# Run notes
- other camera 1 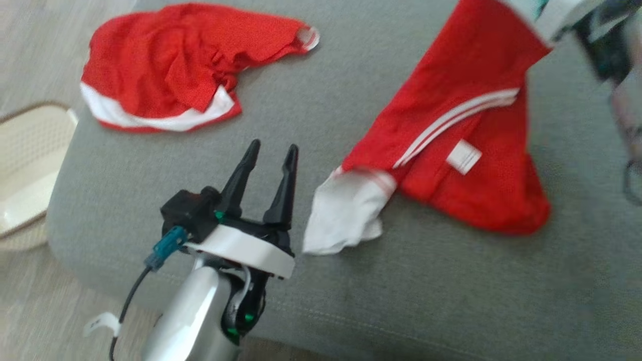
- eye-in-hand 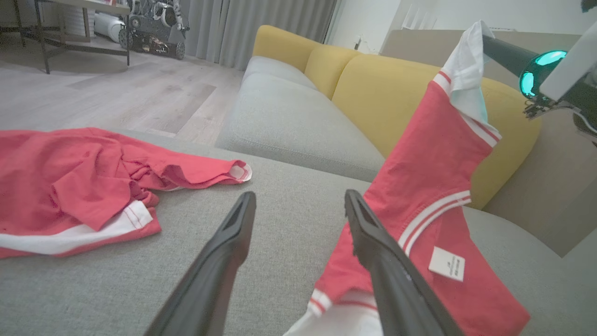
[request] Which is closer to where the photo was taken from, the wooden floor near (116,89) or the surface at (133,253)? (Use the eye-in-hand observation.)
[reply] the surface at (133,253)
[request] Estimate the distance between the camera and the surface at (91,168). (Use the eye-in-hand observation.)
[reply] ~0.8 ft
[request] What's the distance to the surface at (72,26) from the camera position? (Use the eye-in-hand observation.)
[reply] ~7.1 ft
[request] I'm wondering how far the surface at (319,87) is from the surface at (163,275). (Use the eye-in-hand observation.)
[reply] ~6.2 ft
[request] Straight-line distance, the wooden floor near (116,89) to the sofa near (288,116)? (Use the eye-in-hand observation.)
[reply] ~4.5 ft
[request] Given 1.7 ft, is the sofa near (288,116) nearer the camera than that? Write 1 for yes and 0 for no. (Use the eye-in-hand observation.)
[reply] 0
